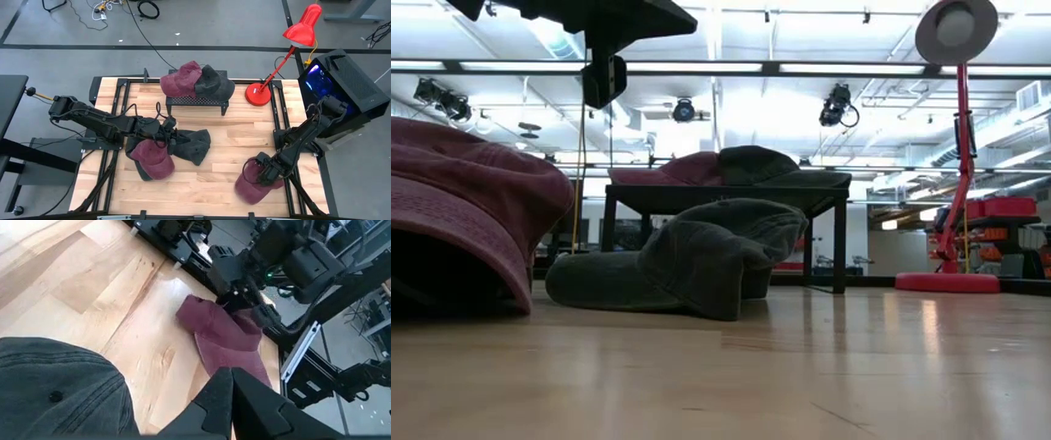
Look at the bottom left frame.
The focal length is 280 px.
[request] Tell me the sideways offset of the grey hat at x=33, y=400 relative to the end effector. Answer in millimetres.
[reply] left by 140
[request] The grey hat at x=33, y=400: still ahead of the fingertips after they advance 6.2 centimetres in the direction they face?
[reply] yes
